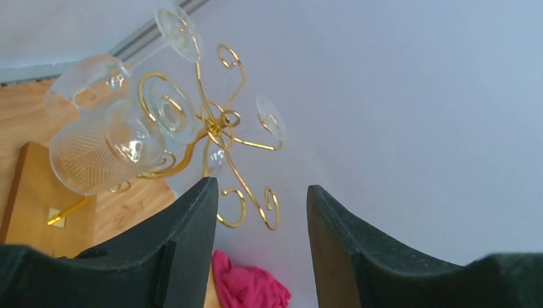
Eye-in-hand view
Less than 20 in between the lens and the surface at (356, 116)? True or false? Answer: false
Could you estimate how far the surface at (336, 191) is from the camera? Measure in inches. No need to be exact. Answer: In camera coordinates, the surface at (336, 191) has a depth of 30 in.
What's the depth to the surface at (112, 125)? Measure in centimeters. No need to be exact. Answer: The depth of the surface at (112, 125) is 27 cm.
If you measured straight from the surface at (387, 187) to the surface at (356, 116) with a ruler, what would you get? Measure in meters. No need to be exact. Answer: The distance from the surface at (387, 187) to the surface at (356, 116) is 0.16 m.
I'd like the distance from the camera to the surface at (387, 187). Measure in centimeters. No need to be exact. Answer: The range from the camera to the surface at (387, 187) is 74 cm.
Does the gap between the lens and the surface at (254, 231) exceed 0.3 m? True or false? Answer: true
